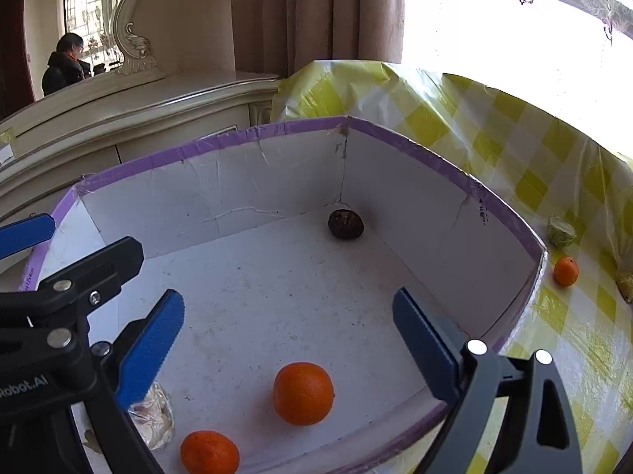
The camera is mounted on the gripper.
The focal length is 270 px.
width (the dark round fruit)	4.1 cm
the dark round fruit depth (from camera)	29.5 cm
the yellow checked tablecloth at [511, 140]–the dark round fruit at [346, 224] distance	36.8 cm
